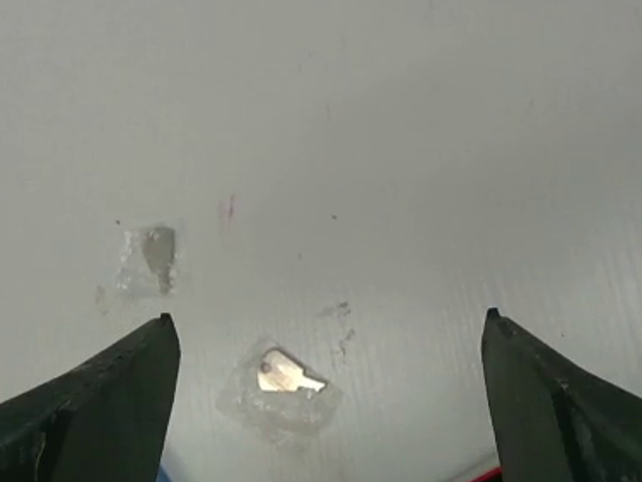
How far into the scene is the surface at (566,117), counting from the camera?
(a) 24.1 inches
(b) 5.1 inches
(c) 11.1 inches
(c)
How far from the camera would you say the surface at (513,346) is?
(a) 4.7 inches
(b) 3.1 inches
(a)
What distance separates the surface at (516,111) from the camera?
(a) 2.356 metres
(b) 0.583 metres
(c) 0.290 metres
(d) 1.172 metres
(c)
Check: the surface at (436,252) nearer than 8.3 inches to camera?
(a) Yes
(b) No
(b)
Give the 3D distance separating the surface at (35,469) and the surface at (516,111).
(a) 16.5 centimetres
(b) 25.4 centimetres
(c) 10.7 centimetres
(b)
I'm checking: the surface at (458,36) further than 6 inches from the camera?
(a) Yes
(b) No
(a)
